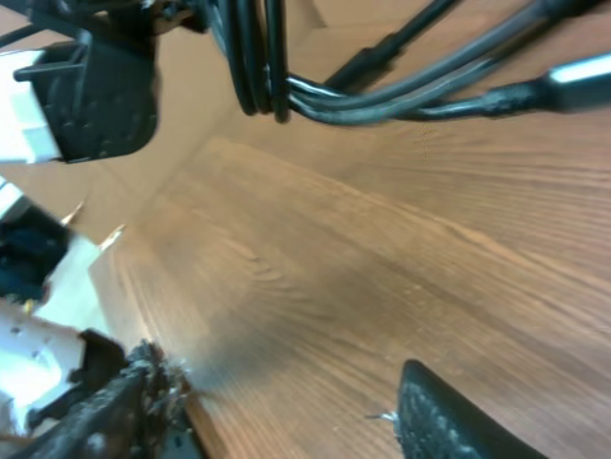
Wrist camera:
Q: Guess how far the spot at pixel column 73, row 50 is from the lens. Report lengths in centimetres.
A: I'd estimate 22.6 cm.
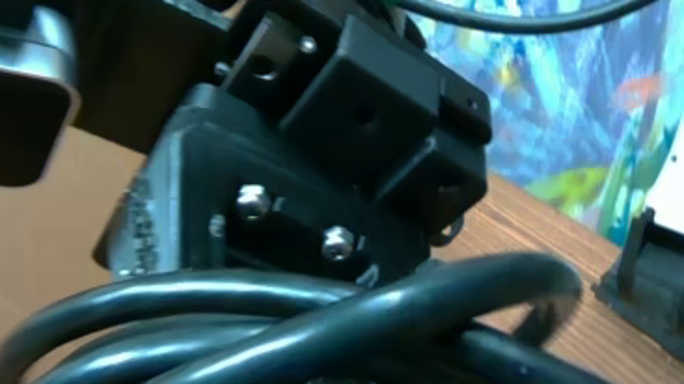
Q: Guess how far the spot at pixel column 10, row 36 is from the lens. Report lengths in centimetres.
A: I'd estimate 13.0 cm.
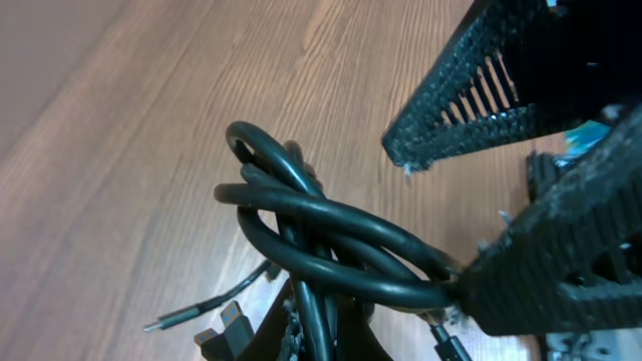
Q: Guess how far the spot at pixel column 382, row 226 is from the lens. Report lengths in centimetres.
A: I'd estimate 8.0 cm.
